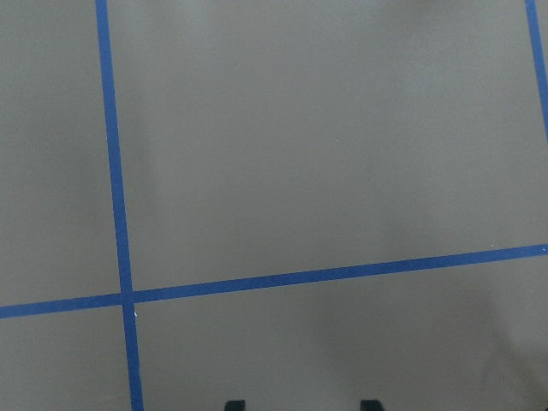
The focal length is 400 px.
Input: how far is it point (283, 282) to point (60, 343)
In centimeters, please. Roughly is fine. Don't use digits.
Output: twenty centimetres
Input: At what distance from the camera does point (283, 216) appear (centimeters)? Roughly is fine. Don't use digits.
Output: thirty-six centimetres
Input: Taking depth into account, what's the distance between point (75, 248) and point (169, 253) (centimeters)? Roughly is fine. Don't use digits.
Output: eight centimetres
